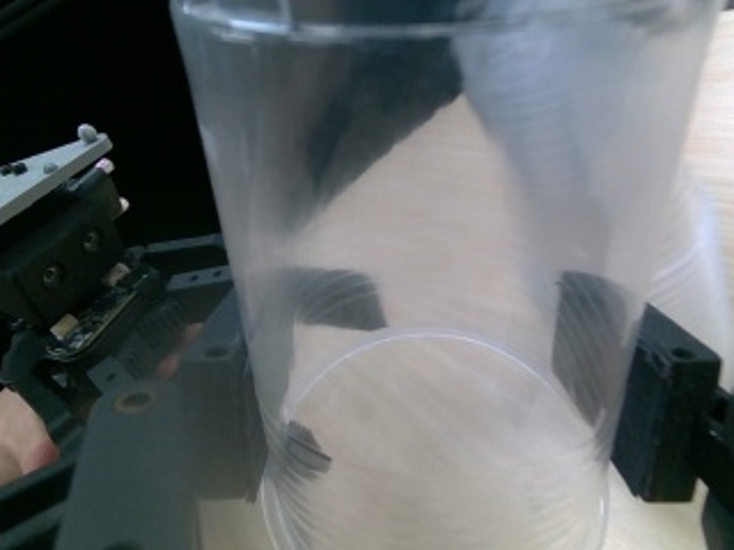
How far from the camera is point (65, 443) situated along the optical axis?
0.520 ft

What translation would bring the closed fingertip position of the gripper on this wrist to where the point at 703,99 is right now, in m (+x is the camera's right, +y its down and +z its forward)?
(0.239, -0.137, 0.250)

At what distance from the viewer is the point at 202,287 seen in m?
0.198

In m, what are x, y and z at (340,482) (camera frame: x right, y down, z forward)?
(-0.004, 0.031, 0.074)

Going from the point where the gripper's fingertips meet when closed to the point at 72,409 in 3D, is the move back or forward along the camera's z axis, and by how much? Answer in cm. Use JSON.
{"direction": "forward", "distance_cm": 5.8}

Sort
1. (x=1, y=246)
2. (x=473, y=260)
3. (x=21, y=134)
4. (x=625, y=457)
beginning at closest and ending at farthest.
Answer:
1. (x=473, y=260)
2. (x=625, y=457)
3. (x=1, y=246)
4. (x=21, y=134)

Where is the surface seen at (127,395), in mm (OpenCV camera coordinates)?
(-32, 16, 67)

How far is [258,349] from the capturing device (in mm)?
73

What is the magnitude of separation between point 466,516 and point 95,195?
0.182 metres

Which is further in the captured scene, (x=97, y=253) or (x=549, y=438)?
(x=97, y=253)

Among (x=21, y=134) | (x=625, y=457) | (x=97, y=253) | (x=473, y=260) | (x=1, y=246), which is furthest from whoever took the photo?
(x=21, y=134)

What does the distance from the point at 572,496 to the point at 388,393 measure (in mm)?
37

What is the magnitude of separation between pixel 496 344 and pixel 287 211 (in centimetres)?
3.2

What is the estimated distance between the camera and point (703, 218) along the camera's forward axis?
28.2cm

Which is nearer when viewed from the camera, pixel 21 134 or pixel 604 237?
pixel 604 237

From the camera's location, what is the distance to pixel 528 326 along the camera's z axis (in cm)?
6.5

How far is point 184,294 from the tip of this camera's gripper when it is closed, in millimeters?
122

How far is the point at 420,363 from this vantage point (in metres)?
0.066

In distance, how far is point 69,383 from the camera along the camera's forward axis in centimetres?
18.1

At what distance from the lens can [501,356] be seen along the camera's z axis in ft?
0.218

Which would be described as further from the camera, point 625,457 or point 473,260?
point 625,457

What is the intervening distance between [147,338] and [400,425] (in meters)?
0.158

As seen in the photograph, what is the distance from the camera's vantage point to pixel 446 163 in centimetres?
5.5

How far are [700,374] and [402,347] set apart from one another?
4.4 centimetres

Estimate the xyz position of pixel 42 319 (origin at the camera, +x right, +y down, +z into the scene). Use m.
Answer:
(-0.117, 0.016, 0.182)

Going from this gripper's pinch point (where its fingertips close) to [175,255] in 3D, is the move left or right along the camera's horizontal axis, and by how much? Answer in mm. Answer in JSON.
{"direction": "left", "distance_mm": 92}

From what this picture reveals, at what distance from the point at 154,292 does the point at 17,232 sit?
50mm
